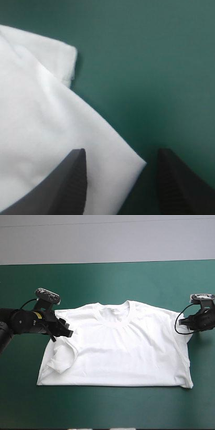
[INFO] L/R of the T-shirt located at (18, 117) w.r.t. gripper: Left
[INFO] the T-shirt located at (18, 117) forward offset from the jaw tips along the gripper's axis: 1.7 cm
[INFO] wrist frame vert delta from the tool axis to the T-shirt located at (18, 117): Up by 1.8 cm
